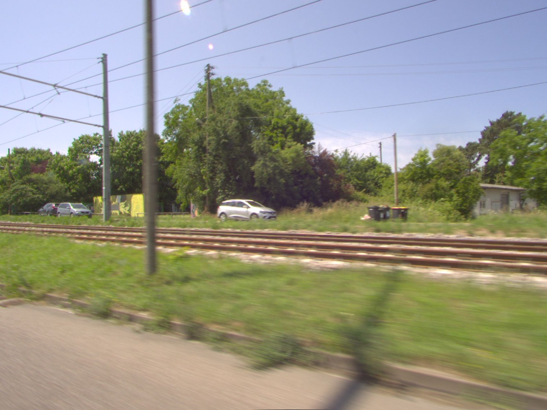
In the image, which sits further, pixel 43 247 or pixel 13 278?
pixel 43 247

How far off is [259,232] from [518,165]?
22.8m

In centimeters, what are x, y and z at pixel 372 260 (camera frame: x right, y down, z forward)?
(189, 102, 630)

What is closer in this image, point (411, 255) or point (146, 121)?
point (146, 121)

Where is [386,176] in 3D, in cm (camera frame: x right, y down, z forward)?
(1401, -335, 4097)

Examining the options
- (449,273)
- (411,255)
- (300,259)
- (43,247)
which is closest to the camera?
(449,273)

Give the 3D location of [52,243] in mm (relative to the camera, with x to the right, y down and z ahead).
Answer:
(-6080, 1024, 9594)

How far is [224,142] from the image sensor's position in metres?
25.4

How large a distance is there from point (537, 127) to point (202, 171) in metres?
24.5

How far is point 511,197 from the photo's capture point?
47.0 m

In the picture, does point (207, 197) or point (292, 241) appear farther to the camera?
point (207, 197)

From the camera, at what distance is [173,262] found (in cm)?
688

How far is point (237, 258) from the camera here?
21.6ft

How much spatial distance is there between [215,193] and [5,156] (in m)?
64.3

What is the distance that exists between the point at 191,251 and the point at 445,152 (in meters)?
31.7

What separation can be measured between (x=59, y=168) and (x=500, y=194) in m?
68.3

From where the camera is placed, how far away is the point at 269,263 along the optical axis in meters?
6.16

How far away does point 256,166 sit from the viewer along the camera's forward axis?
2396 cm

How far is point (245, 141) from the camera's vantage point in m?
25.9

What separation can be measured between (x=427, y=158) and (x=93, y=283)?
33.8m

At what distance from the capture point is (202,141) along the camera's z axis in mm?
27120

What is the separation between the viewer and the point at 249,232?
44.4 ft

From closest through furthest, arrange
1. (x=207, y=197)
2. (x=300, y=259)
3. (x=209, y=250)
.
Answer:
(x=300, y=259), (x=209, y=250), (x=207, y=197)
